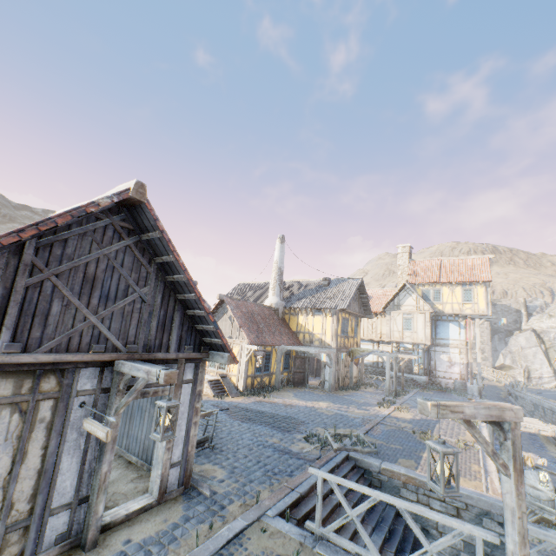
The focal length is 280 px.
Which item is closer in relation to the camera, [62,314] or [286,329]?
[62,314]

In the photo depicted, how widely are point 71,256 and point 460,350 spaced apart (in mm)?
29951

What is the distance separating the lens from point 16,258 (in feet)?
12.9

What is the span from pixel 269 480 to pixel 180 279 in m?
5.70

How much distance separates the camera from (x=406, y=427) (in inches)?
503

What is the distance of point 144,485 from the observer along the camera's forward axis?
21.2 ft

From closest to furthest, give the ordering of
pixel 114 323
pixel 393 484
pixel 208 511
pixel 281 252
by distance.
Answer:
pixel 114 323, pixel 208 511, pixel 393 484, pixel 281 252

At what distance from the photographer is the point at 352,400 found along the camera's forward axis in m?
17.7

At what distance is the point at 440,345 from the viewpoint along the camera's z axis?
86.8 ft

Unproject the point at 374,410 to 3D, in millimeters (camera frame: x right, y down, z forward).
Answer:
(5409, 7398, 15523)

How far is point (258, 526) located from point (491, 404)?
4821 millimetres

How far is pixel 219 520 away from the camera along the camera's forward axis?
18.1 feet

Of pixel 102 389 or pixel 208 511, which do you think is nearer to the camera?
pixel 102 389

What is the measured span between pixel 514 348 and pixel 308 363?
169 feet

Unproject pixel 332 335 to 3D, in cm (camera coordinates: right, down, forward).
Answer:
(403, 428, 2061)

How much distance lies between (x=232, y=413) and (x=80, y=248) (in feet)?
34.1

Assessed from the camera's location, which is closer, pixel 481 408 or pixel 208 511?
pixel 481 408

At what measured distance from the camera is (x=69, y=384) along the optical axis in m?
4.60

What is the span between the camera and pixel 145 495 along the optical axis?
5.85 meters

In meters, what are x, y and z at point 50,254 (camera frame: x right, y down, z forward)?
(-3.49, -0.35, 4.27)

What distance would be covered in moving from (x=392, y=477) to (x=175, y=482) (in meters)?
6.42

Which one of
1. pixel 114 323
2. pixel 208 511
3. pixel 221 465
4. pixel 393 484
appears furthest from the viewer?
pixel 393 484

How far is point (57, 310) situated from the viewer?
431 centimetres
